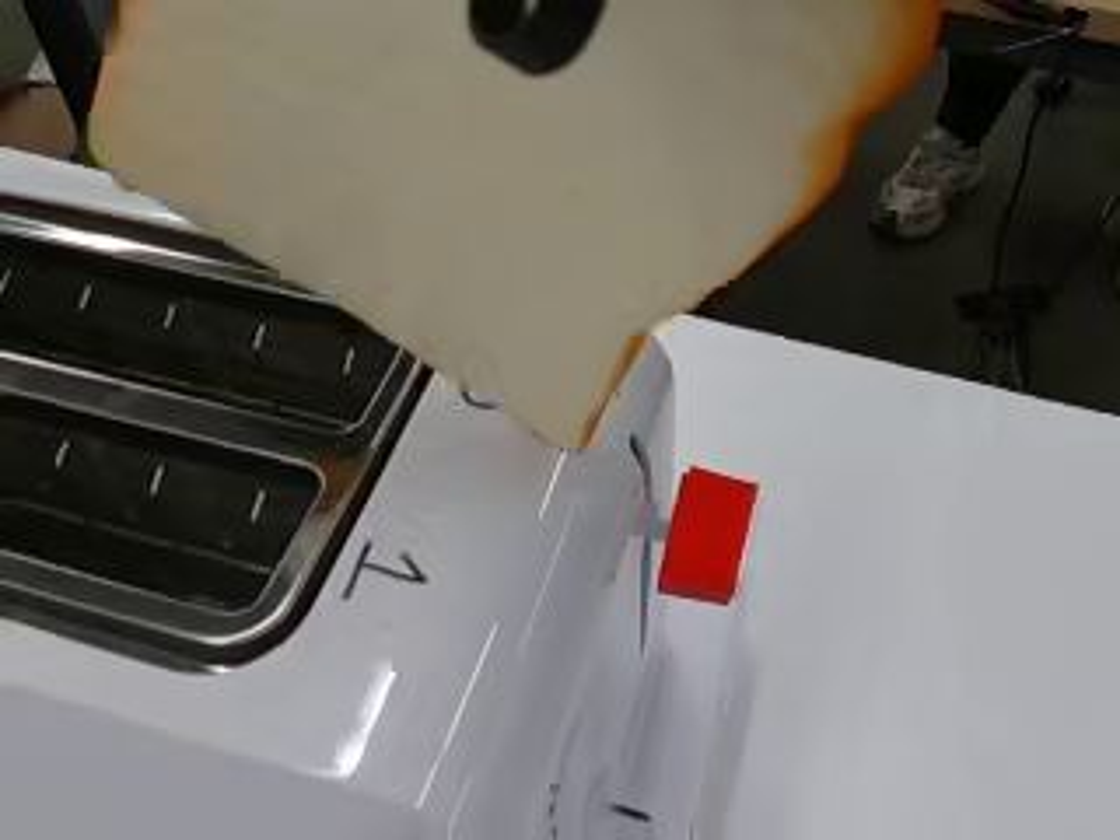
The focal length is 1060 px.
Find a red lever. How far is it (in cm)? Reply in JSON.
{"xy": [708, 530], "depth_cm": 26.5}
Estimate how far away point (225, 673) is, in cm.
19.8
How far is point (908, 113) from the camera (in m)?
2.102
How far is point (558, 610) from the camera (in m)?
0.219
